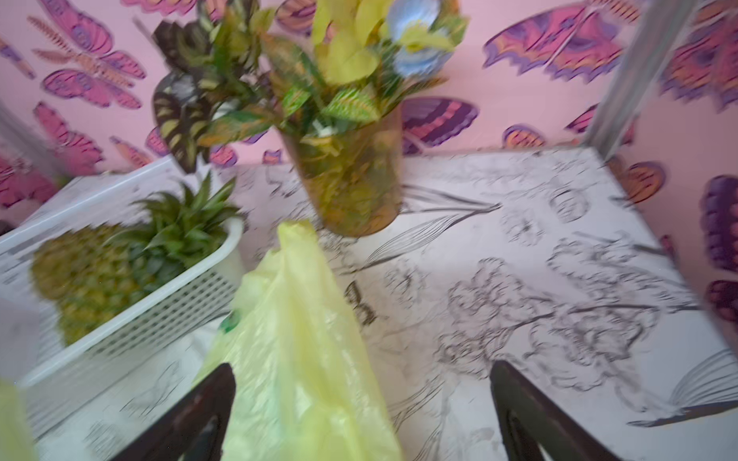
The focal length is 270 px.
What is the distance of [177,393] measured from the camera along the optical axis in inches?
11.67

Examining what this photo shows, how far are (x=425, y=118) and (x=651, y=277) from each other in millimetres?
357

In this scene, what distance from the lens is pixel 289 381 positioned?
22.4cm

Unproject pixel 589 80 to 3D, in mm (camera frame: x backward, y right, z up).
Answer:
(-407, 331, 210)

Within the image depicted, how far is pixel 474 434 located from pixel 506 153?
41.4cm

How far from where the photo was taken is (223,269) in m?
0.303

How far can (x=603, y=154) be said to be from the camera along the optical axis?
455mm

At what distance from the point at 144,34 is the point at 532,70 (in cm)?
62.3

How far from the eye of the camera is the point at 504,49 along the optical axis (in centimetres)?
39.0

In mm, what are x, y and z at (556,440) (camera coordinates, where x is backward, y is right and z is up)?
(-68, 46, -48)

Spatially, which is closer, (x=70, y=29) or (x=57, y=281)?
(x=57, y=281)

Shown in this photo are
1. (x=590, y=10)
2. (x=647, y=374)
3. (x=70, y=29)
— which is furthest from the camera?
(x=70, y=29)

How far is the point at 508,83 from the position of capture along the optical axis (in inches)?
16.54

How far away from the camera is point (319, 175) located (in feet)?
1.051

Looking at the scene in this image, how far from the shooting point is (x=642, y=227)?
34.0 centimetres

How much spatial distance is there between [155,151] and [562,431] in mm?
788

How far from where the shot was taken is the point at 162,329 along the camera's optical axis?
0.301 m

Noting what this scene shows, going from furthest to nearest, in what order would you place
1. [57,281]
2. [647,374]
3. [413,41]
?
[57,281], [647,374], [413,41]

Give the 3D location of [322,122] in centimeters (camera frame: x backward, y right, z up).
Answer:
(-25.6, -4.5, 9.8)

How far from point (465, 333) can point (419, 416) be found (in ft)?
0.294

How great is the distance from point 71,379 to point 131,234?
149mm

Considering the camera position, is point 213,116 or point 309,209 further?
point 309,209

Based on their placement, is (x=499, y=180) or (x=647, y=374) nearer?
(x=647, y=374)
